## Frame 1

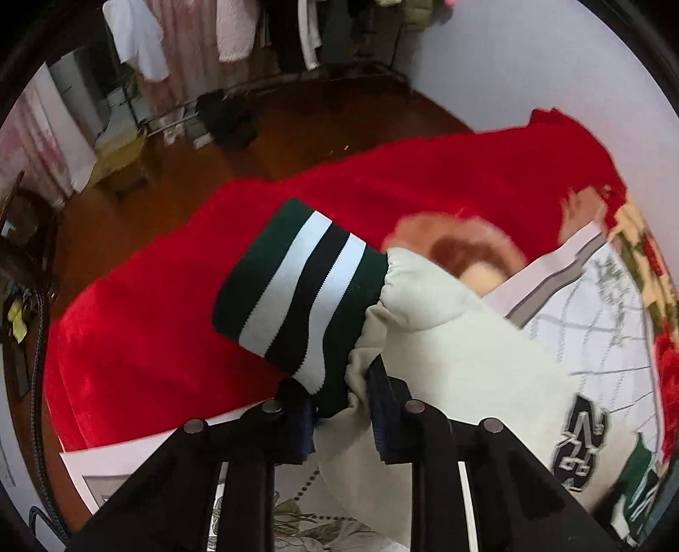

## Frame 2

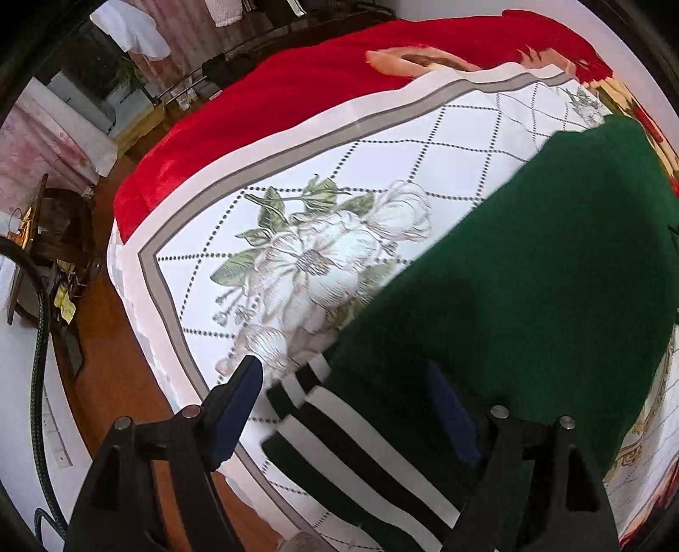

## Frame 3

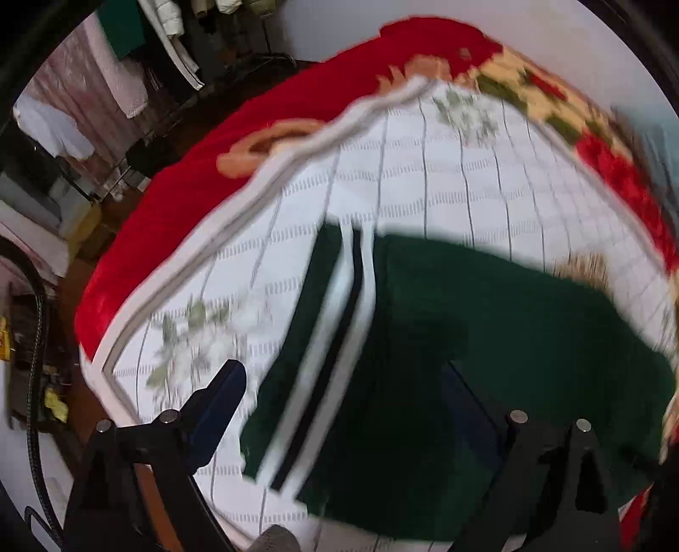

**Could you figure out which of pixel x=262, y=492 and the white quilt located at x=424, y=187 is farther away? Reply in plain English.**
When pixel x=262, y=492 and the white quilt located at x=424, y=187 are compared by camera distance, the farther is the white quilt located at x=424, y=187.

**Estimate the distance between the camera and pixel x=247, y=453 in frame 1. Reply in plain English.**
The distance from the camera to pixel x=247, y=453 in frame 1 is 2.2 inches.

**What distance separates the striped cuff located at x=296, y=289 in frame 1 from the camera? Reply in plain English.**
The camera sees the striped cuff located at x=296, y=289 in frame 1 at a depth of 3.8 inches.

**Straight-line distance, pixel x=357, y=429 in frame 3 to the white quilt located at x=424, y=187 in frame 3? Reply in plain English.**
The real-world distance between pixel x=357, y=429 in frame 3 and the white quilt located at x=424, y=187 in frame 3 is approximately 10.4 inches.

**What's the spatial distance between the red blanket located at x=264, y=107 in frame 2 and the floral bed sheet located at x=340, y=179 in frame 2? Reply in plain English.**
From the red blanket located at x=264, y=107 in frame 2 to the floral bed sheet located at x=340, y=179 in frame 2 it is 4.9 inches.

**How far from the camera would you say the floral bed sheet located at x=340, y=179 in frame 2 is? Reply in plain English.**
The z-distance from the camera to the floral bed sheet located at x=340, y=179 in frame 2 is 7.6 inches.

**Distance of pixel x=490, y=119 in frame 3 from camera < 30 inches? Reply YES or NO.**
YES

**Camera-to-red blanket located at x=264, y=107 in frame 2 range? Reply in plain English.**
The depth of the red blanket located at x=264, y=107 in frame 2 is 8.3 inches.

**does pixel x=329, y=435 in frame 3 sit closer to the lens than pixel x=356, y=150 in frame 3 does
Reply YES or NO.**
YES

